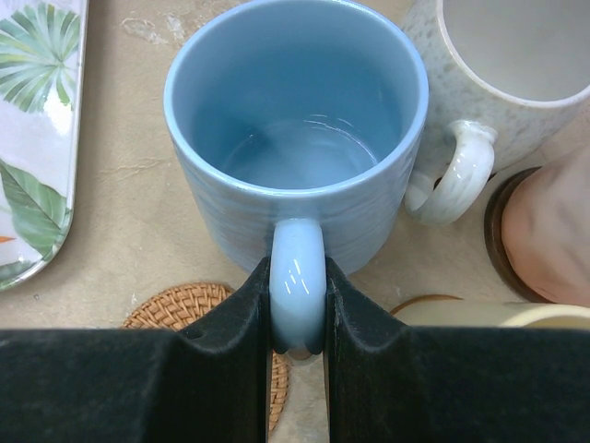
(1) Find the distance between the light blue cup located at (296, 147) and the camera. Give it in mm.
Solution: 193
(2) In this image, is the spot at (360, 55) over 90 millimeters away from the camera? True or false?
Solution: True.
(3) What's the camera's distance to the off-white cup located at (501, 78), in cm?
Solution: 19.1
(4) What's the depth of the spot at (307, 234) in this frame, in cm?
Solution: 11.3
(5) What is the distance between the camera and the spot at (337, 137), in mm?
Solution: 193
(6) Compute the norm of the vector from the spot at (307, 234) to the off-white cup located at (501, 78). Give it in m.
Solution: 0.154
